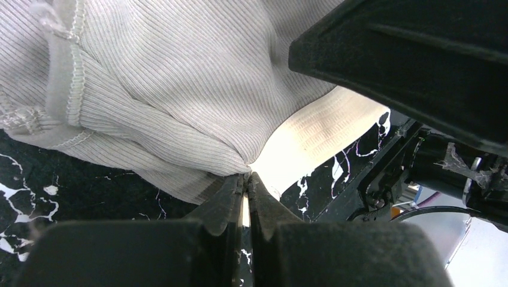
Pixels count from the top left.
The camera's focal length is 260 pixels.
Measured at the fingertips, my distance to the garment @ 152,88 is 3.0 inches.
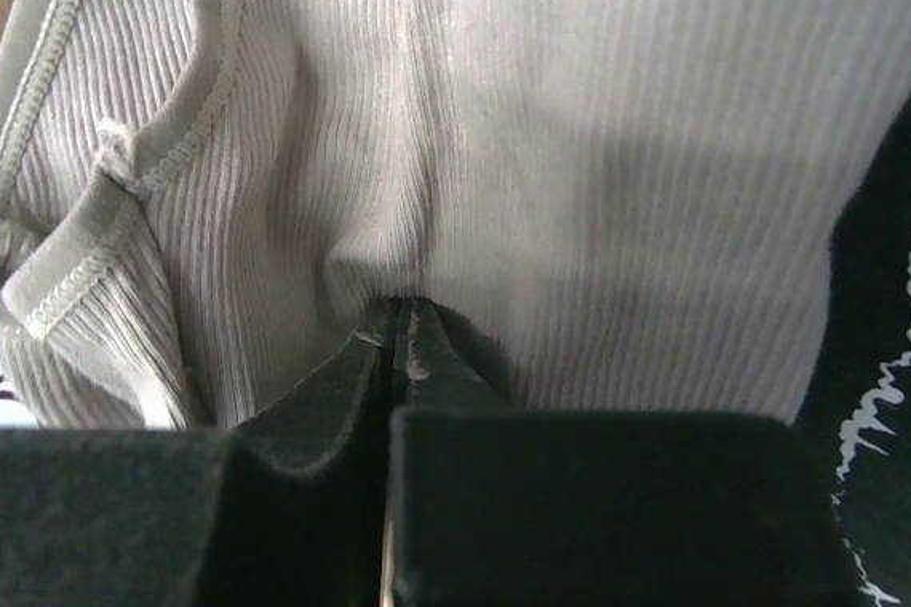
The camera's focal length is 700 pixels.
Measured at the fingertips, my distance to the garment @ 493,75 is 2.5 inches.
